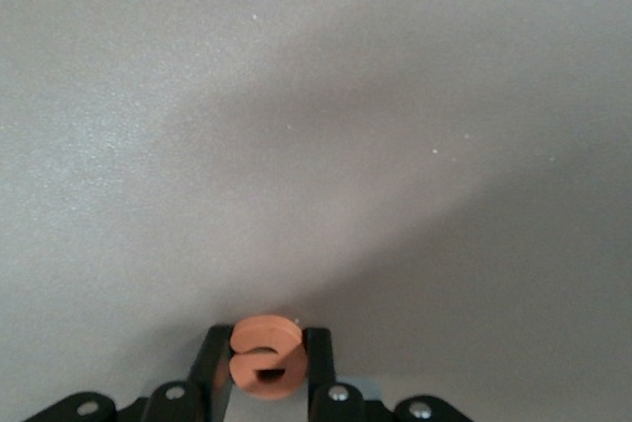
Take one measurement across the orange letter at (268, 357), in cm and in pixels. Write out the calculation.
Physical size ≈ 2.5 cm
Edges: (268, 315), (268, 400)
Apparent size = 400 - 315 = 85 px
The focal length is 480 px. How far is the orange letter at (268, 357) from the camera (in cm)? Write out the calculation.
Depth = focal length × physical size / apparent size = 480 × 2.5 / 85 = 14.1 cm
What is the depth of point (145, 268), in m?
0.154
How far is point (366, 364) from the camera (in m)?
0.157
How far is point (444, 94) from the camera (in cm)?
14.4
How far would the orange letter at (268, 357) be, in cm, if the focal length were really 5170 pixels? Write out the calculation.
Depth = focal length × physical size / apparent size = 5170 × 2.5 / 85 = 152.1 cm
